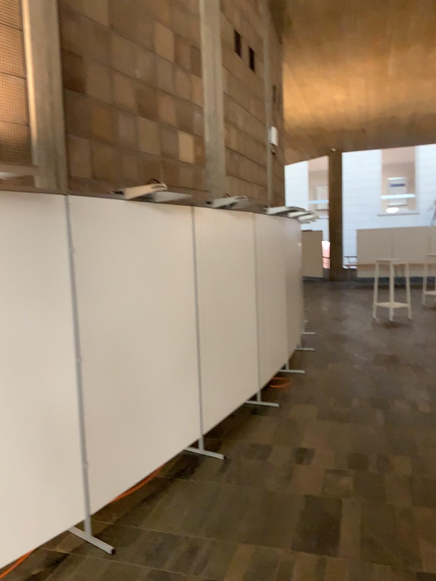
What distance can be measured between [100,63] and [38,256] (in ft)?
4.83

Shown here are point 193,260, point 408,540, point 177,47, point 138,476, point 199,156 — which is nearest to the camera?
point 408,540

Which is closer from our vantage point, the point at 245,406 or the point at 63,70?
the point at 63,70

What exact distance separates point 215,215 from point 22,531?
2608 millimetres

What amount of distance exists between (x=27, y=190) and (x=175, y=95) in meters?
2.00

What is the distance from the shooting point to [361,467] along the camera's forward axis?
3.42 meters

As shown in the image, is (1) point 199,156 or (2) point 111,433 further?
(1) point 199,156

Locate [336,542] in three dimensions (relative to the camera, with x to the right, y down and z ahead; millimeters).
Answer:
(640, 1390, 2594)

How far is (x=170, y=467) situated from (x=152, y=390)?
644 millimetres

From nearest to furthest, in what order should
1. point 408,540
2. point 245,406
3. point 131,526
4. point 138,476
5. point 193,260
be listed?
point 408,540, point 131,526, point 138,476, point 193,260, point 245,406

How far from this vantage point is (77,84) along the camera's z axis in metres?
2.95

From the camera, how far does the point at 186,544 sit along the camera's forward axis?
263 cm

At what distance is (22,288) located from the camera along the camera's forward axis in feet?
7.76

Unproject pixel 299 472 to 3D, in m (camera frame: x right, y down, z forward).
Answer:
(0.58, 1.33, 3.40)

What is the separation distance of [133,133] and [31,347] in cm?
176

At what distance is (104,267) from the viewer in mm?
2828

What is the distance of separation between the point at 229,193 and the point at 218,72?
3.71ft

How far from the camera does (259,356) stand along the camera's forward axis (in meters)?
4.98

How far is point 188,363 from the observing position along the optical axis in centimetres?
367

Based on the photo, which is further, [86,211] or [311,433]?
[311,433]

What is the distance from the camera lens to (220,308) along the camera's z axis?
4.14 m

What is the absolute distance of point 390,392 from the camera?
15.8 feet

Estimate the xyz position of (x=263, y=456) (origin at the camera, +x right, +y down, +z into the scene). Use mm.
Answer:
(353, 1312, 3678)
